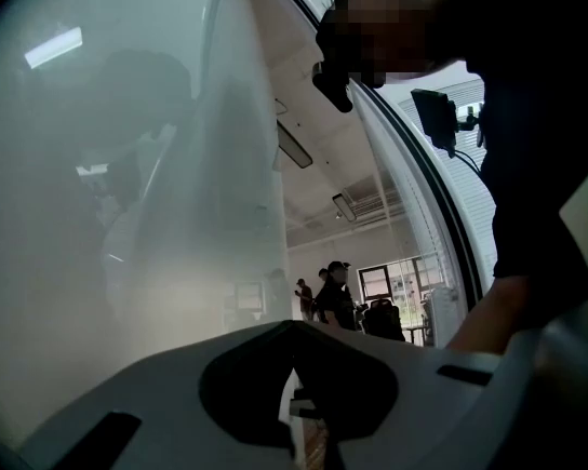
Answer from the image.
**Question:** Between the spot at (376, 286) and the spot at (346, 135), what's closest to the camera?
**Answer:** The spot at (346, 135).

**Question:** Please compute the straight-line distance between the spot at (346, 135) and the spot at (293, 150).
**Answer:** 1.40 metres.

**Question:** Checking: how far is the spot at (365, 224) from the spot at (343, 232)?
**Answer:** 0.66 metres.

